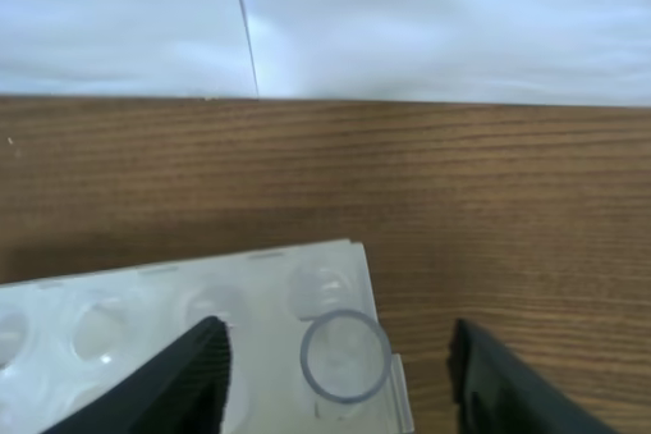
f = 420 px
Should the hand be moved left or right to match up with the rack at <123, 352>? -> left
